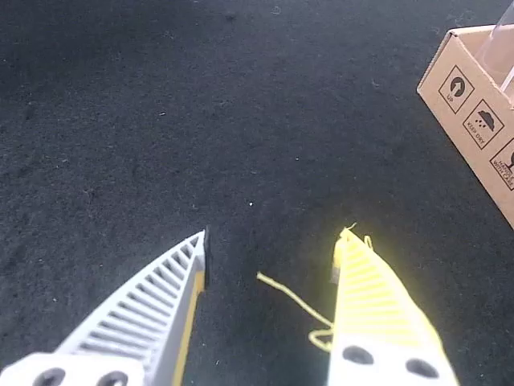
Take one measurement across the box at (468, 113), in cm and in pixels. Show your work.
True size ≈ 11.0 cm
Edges: (449, 32), (488, 192)
Size in the image = √((488 − 449)² + (192 − 32)²) = 165 px
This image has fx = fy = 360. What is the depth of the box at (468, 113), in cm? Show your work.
Depth = focal length × true size ÷ size in the image = 360 × 11.0 ÷ 165 = 24.0 cm
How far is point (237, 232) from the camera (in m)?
0.217
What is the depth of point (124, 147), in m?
0.252
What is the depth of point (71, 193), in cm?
22.8
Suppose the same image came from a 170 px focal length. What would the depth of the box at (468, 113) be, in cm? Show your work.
Depth = focal length × true size ÷ size in the image = 170 × 11.0 ÷ 165 = 11.3 cm
